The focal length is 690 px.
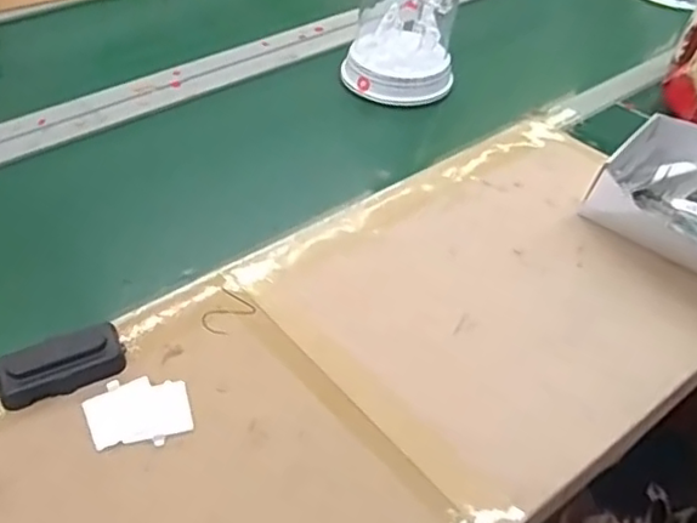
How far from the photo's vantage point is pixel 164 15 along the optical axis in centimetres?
124.5

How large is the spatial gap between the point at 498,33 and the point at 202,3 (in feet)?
1.858

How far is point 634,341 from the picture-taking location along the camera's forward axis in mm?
669

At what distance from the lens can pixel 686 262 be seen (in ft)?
2.436

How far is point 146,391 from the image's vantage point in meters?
0.563

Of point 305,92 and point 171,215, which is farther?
point 305,92

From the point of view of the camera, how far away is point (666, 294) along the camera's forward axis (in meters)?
0.724

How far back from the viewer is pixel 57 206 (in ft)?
2.386

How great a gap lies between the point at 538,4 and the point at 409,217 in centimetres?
75.0

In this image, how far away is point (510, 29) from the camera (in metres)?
1.228

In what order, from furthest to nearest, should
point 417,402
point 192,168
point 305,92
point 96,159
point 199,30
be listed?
1. point 199,30
2. point 305,92
3. point 192,168
4. point 96,159
5. point 417,402

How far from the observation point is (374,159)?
92.7 centimetres

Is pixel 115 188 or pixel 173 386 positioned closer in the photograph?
pixel 173 386

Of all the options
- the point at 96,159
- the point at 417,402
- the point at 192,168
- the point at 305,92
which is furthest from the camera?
the point at 305,92

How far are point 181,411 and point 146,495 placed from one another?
0.247 feet

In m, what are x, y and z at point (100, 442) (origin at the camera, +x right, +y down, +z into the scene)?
(-0.194, 0.141, 0.524)

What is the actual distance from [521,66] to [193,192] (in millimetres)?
636

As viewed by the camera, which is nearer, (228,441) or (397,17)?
(228,441)

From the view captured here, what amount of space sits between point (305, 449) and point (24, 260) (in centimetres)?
38.3

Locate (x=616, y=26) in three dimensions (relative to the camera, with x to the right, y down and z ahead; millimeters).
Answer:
(480, -433, 1317)

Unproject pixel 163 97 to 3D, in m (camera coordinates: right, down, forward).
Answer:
(-0.260, -0.231, 0.926)

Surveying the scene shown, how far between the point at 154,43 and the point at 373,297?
2.719 ft

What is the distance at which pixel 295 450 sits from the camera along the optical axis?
554 mm
